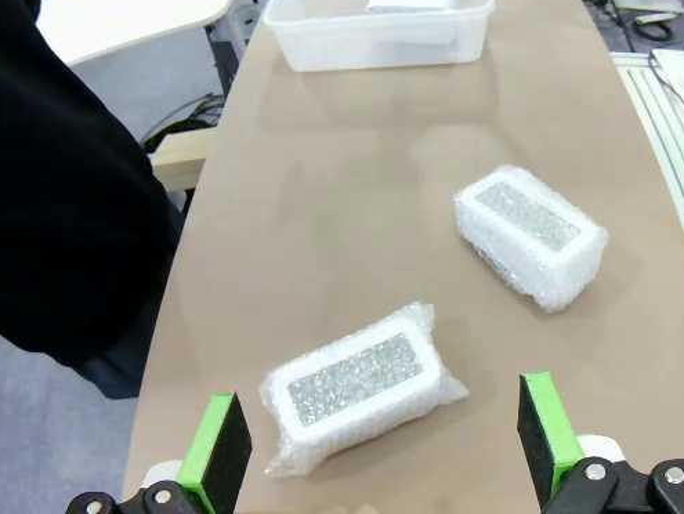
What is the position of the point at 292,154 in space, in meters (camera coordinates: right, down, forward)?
(-0.066, -0.134, 0.645)

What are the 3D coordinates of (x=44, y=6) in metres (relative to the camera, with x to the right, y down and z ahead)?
(-0.980, -0.806, 1.290)

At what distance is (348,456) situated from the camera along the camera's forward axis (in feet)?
1.392

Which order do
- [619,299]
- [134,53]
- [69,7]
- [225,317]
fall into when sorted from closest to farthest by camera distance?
[619,299] → [225,317] → [69,7] → [134,53]

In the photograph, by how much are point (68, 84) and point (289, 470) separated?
52.4 cm

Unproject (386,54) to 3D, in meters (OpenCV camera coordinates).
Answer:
(0.061, -0.293, 0.687)

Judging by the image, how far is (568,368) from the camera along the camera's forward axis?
42.8 centimetres

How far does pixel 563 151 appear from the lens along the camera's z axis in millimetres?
570

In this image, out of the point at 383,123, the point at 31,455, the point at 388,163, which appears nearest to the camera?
the point at 388,163

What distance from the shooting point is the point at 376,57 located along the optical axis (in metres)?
0.692

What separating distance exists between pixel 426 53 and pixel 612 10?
86.43 inches

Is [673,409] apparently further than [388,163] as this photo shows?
No

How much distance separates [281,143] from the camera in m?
0.660

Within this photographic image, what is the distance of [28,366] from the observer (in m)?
1.661

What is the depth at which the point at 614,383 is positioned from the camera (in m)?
0.410

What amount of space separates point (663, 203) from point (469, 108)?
0.926ft

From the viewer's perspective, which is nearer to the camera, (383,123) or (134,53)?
(383,123)

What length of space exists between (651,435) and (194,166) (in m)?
1.606

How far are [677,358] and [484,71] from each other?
475mm

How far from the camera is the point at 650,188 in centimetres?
51.7

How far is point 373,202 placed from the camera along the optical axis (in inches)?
22.67

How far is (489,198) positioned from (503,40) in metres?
0.381
